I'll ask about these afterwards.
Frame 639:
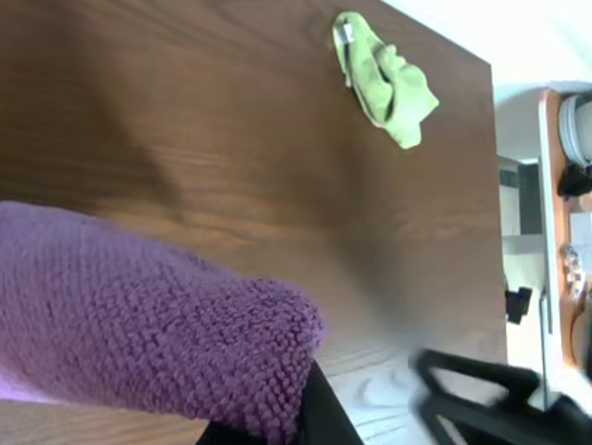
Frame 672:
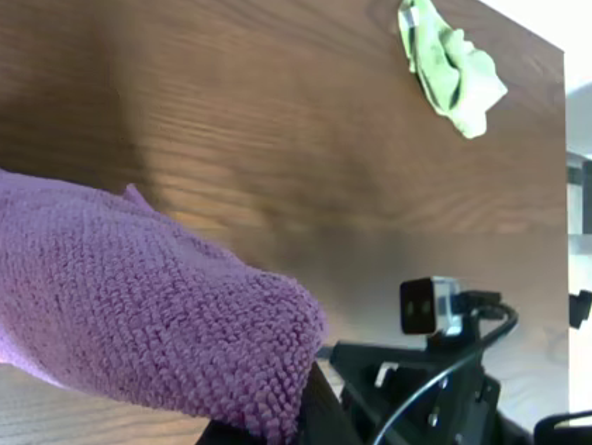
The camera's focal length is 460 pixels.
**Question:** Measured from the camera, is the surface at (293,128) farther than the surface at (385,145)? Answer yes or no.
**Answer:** No

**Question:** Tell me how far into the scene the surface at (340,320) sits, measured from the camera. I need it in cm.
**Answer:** 50

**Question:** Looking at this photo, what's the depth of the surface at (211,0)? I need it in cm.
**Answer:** 40

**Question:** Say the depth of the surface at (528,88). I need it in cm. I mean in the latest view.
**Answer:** 79

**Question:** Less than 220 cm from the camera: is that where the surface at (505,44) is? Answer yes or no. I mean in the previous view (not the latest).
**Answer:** Yes

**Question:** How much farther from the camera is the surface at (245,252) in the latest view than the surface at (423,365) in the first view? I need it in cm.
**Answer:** 12

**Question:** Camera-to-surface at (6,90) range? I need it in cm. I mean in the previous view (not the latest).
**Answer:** 32

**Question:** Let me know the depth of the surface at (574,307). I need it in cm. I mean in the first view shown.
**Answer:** 118

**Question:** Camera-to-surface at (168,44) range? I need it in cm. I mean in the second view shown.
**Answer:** 38

